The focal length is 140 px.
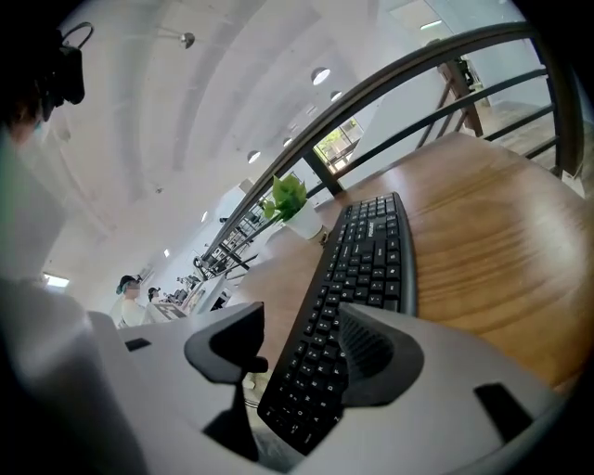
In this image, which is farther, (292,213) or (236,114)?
(236,114)

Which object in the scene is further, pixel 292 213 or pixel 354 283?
pixel 292 213

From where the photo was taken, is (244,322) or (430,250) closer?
(244,322)

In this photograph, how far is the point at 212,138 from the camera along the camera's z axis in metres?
3.19

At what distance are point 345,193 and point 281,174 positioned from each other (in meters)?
0.34

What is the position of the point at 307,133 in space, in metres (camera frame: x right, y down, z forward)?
(0.031, -0.410, 0.482)

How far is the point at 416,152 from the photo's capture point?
33.9 centimetres

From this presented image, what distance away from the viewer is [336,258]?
0.23 meters

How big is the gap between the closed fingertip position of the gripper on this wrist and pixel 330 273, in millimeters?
123

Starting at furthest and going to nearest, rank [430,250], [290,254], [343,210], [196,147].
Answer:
[196,147] > [290,254] > [343,210] > [430,250]

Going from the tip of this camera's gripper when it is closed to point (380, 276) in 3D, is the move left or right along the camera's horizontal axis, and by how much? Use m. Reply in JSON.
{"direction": "right", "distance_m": 0.109}

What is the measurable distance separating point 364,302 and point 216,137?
16.599ft

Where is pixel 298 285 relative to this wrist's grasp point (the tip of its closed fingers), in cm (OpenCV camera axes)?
(0.4, 6.3, 21.4)

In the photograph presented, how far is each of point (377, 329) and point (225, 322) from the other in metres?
0.09

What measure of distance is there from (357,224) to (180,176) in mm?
4811

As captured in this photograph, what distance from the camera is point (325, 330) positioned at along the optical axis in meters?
0.15

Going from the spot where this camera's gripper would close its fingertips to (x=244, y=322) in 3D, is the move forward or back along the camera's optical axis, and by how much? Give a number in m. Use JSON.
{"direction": "back", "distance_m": 0.029}

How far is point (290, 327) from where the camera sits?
239 mm

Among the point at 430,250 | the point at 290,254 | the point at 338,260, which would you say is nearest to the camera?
the point at 430,250

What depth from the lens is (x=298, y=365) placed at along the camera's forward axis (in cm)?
13.2

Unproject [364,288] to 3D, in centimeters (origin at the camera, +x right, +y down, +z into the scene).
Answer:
(8.2, 6.6, 16.3)

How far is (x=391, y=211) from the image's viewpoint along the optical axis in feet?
0.75

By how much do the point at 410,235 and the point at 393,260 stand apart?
0.217ft

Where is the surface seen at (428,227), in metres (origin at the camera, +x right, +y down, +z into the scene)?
(0.206, -0.014, 0.178)

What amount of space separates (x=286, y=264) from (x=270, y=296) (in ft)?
0.37

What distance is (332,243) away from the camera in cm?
27.7

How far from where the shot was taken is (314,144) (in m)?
0.51
